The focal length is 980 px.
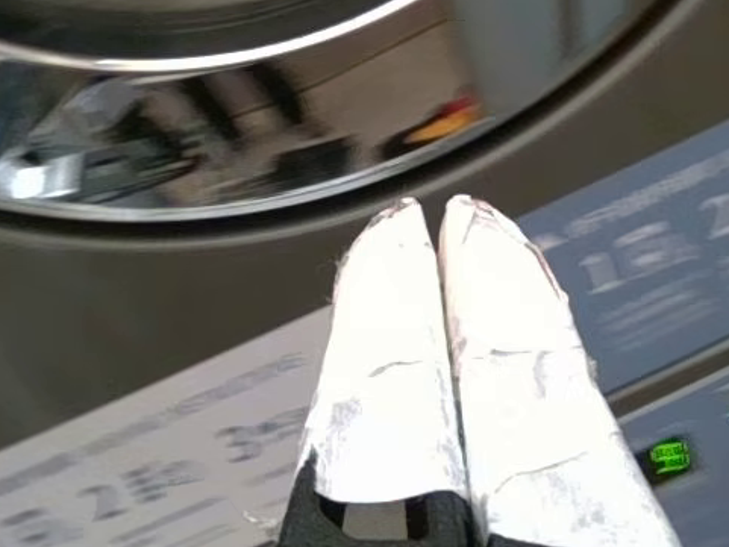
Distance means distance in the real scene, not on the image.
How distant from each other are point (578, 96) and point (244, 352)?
177 millimetres

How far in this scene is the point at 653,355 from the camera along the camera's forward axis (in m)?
0.456

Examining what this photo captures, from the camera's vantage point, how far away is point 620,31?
40.9 cm

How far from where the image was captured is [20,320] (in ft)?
1.332

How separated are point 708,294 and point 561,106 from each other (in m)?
0.114

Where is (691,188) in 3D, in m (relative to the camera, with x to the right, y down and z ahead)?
(0.142, -0.038, 0.434)

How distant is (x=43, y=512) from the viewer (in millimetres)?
441

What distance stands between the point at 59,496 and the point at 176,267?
12.1 cm

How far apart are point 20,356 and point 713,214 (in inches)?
12.04

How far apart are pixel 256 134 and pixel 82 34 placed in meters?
0.077

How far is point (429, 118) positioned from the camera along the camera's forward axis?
40.8cm

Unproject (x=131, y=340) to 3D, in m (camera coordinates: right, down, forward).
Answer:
(-0.099, 0.027, 0.414)

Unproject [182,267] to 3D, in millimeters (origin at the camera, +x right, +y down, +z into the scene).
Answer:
(-76, -3, 407)

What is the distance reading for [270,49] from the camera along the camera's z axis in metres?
0.388

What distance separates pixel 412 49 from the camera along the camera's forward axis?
396 mm

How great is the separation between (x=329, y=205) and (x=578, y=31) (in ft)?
0.407

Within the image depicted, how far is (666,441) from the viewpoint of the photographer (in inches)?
18.49

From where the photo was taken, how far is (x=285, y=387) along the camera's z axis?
428mm
